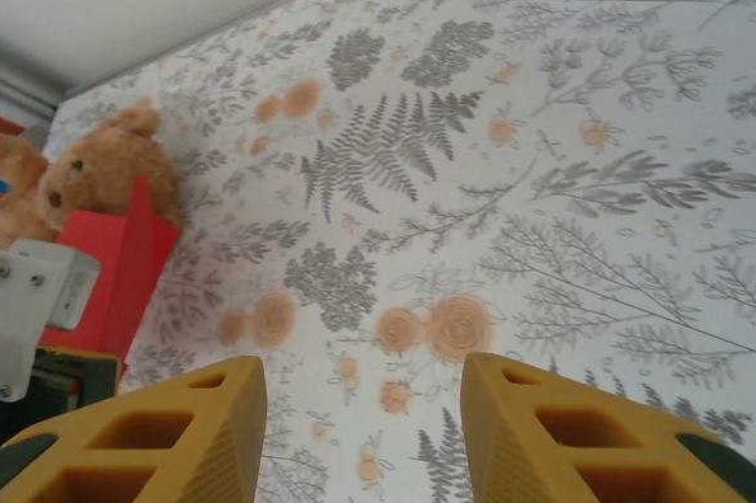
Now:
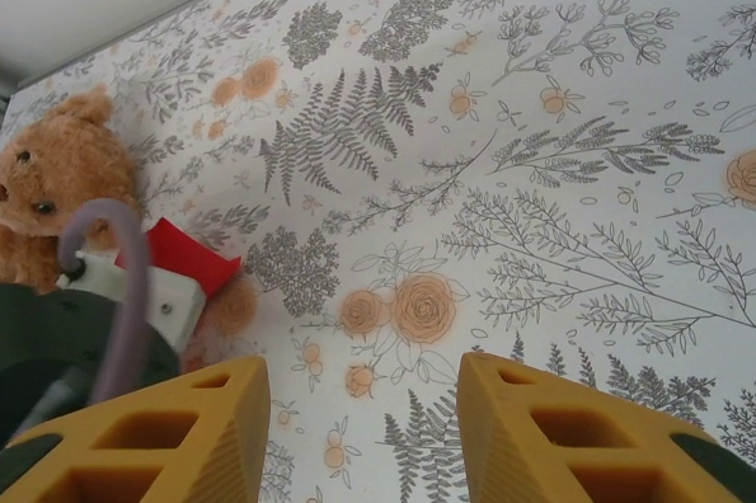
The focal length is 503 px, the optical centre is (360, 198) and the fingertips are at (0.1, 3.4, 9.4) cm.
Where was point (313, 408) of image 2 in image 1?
[348, 421]
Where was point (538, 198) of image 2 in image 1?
[575, 227]
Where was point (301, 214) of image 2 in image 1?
[340, 231]
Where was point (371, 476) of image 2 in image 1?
[404, 491]
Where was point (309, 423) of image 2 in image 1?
[344, 435]
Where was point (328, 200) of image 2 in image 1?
[367, 219]
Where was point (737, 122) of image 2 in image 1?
out of view
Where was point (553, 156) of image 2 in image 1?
[591, 187]
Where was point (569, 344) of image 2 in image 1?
[604, 372]
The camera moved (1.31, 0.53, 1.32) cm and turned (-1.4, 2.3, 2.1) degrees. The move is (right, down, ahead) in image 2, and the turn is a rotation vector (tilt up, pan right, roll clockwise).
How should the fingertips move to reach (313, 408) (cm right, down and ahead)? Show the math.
Same point in image 1: (348, 421)
Lens distortion: small
Corrected for the turn = (348, 421) rotated by (1.4, -2.3, -2.1) degrees = (336, 407)
Disparity in x = 336 - 313 = 23 px
Pixels from centre = 336 - 360 = -24 px
Depth = (focal length * move right - pixels from centre * move ahead) / disparity = (503 * 1.31 - (-24) * 1.32) / 23 = (658.93 - (-31.68)) / 23 = 690.61 / 23 = 30.0 cm
Right of the camera = (x - centre x) * depth / focal length = (313 - 360) * 30.0 / 503 = -2.8 cm
Down from the camera = (y - centre y) * depth / focal length = (408 - 198) * 30.0 / 503 = 12.5 cm
Offset = (right, down, depth) - fingertips = (-2.8, 12.5, 30.0) - (0.1, 3.4, 9.4) = (-2.9, 9.1, 20.6) cm
Between the fingers? no
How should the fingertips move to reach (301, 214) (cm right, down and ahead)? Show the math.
Same point in image 1: (340, 231)
Lens distortion: small
Corrected for the turn = (340, 231) rotated by (1.4, -2.3, -2.1) degrees = (321, 220)
Disparity in x = 321 - 301 = 20 px
Pixels from centre = 321 - 360 = -39 px
Depth = (focal length * move right - pixels from centre * move ahead) / disparity = (503 * 1.31 - (-39) * 1.32) / 20 = (658.93 - (-51.48)) / 20 = 710.41 / 20 = 35.5 cm
Right of the camera = (x - centre x) * depth / focal length = (301 - 360) * 35.5 / 503 = -4.2 cm
Down from the camera = (y - centre y) * depth / focal length = (214 - 198) * 35.5 / 503 = 1.1 cm
Offset = (right, down, depth) - fingertips = (-4.2, 1.1, 35.5) - (0.1, 3.4, 9.4) = (-4.3, -2.3, 26.1) cm
Between the fingers? no
